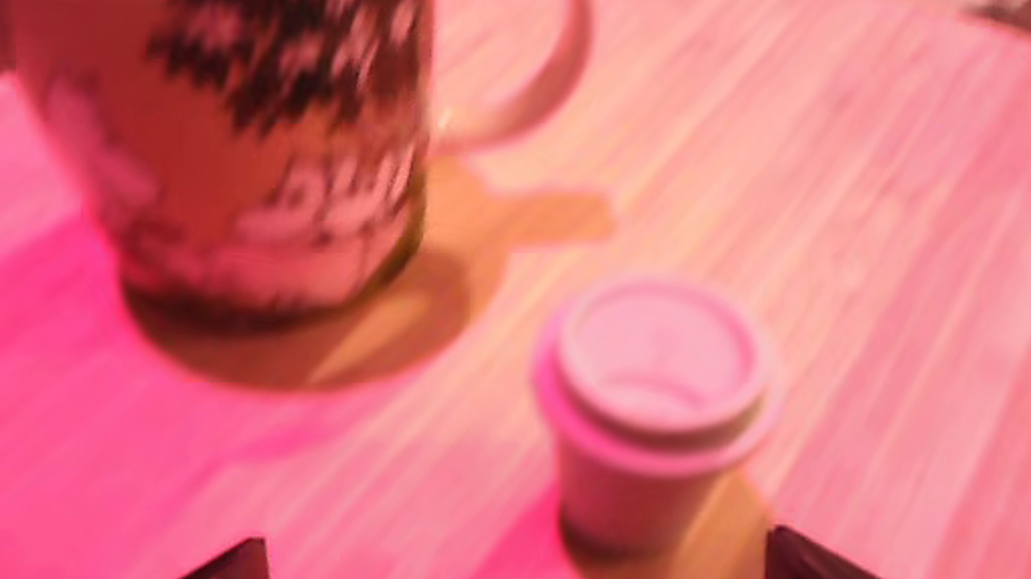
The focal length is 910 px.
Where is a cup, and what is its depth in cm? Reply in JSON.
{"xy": [223, 21], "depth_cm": 12.9}
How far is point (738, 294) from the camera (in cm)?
19.4
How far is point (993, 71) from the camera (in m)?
0.244
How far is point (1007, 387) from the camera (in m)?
0.179
